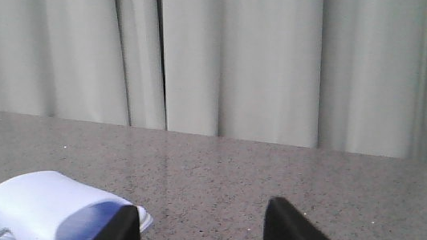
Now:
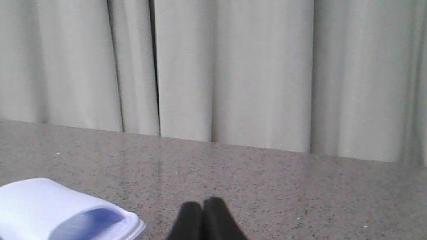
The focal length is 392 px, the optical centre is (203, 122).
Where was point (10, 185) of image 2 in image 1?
[18, 178]
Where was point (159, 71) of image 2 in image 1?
[165, 65]
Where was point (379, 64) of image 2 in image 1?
[388, 59]
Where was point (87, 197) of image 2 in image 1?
[95, 190]
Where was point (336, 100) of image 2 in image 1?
[344, 95]
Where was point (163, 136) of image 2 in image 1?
[169, 130]
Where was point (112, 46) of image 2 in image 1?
[119, 40]
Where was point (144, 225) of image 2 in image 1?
[151, 219]
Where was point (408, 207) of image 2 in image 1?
[416, 203]
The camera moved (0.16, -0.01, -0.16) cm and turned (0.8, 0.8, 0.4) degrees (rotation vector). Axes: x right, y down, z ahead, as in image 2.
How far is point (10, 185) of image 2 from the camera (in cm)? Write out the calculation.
Match in image 1: (18, 178)
Lens distortion: small
Corrected for the turn = (18, 178) rotated by (-0.8, -0.8, -0.4) degrees = (11, 185)
Shift in x = 11 - 10 = 1 px, too small to triangulate
Depth ~ 31.4 cm
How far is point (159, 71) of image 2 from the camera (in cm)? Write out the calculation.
Match in image 1: (165, 65)
Lens distortion: small
Corrected for the turn = (165, 65) rotated by (-0.8, -0.8, -0.4) degrees = (159, 71)
Shift in x = 159 - 159 = 0 px, too small to triangulate
Depth ~ 67.3 cm
